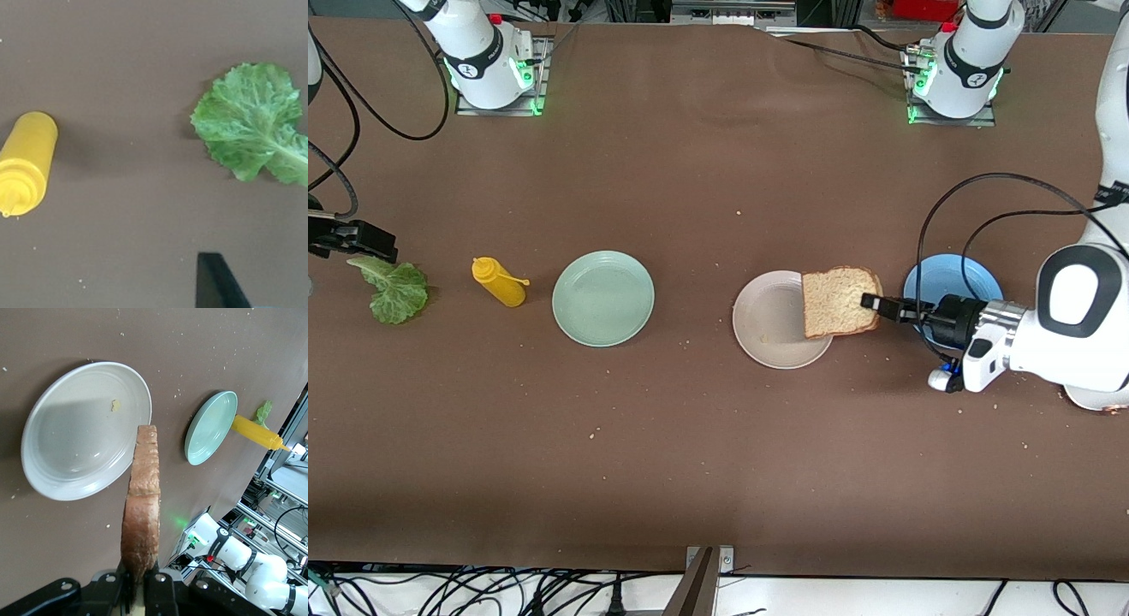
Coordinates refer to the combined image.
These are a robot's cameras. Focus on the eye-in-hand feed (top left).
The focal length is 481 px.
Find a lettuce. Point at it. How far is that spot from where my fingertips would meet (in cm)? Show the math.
Where the fingertips would meet: pixel (60, 263), depth ≈ 16.4 cm
Lettuce: pixel (256, 125), depth ≈ 49.0 cm
Ahead = object depth - fingertip depth = 49.0 - 16.4 = 32.6 cm
Right of the fingertips ≈ 17.9 cm
Down from the fingertips ≈ -2.2 cm
Distance = √(ahead² + right² + down²) = √(32.6² + 17.9² + (-2.2)²) = 37.3 cm
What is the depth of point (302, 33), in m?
0.49
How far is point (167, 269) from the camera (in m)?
0.55
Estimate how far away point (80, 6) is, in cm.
48.6
